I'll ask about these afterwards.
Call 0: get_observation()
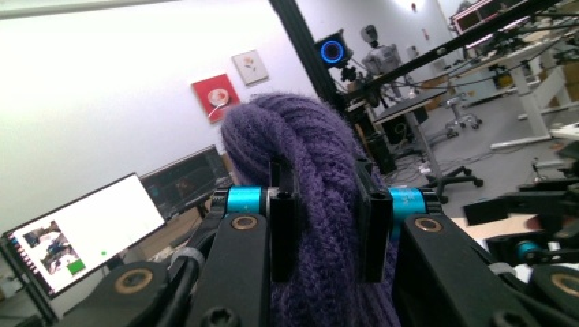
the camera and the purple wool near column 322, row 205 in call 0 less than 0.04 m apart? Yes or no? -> no
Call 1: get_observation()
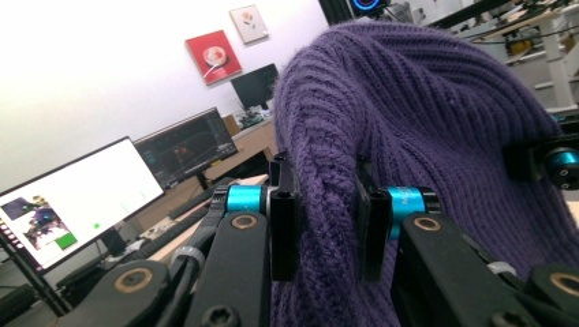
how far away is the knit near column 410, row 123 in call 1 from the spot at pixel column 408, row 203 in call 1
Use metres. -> 0.07 m
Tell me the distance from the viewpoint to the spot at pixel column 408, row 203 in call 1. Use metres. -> 0.08 m
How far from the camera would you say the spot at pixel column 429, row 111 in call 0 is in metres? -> 4.69 m
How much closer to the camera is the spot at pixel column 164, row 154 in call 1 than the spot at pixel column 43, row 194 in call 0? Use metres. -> 0.82 m
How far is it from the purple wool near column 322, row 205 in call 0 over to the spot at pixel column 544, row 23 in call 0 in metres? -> 2.20 m
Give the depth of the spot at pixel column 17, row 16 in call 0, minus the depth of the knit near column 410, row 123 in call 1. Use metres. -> 2.52 m
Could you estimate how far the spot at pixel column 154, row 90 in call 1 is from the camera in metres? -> 2.90 m
